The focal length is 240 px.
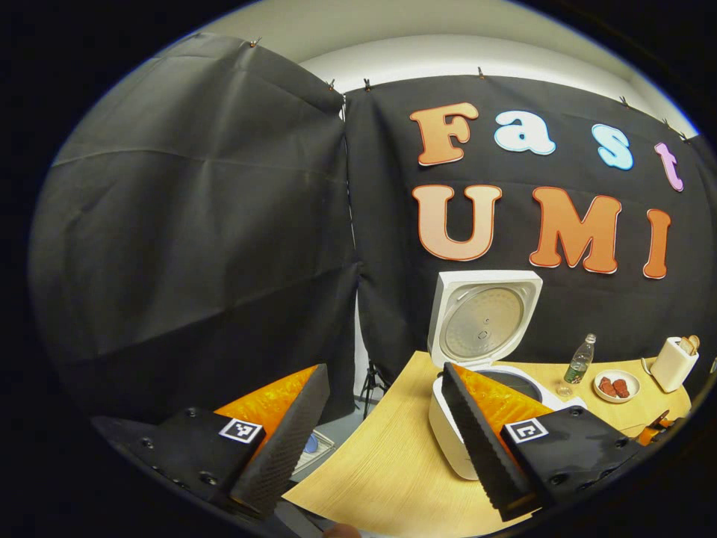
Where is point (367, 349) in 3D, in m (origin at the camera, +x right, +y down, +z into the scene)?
(0.039, 0.441, 1.094)

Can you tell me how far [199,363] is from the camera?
0.41 metres

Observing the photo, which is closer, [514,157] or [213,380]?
[213,380]

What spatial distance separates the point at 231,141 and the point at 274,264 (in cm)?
39.8

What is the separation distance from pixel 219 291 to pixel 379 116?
0.99m

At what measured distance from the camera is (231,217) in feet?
1.62

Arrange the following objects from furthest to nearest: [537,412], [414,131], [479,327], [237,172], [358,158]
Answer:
[358,158] > [414,131] > [237,172] > [479,327] > [537,412]

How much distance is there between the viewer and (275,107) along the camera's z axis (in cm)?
56.8

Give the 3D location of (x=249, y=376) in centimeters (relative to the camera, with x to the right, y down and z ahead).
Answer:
(-29.9, 32.5, 53.2)

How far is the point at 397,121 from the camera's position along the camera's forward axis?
80.3cm

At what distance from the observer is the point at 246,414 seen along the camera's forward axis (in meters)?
0.08

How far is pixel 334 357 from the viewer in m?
0.93

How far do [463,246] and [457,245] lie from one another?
0.068 ft

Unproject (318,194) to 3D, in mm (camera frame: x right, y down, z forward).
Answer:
(-143, -292, 785)

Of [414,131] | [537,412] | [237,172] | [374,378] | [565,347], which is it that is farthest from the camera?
[374,378]

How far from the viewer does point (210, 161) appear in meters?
0.42

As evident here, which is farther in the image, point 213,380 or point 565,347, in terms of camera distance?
point 565,347

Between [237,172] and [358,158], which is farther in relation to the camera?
[358,158]

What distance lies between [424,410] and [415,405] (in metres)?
0.03

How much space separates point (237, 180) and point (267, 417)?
0.59 m

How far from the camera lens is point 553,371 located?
50.9 centimetres

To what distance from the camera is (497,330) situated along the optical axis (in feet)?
1.25

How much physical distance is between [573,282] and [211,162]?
111.0 centimetres
